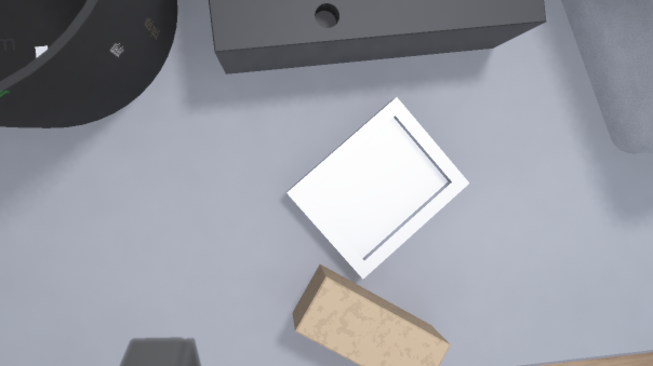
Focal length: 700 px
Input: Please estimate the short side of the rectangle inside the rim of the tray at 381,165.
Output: About 47 millimetres
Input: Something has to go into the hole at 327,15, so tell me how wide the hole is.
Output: About 11 millimetres
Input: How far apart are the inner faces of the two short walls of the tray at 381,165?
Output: About 63 millimetres
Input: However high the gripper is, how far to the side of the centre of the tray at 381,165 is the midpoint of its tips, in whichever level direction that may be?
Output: About 39 millimetres
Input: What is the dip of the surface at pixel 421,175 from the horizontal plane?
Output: About 0°
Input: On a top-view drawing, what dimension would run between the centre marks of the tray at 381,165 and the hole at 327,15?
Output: About 84 millimetres
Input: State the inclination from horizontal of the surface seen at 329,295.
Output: About 0°
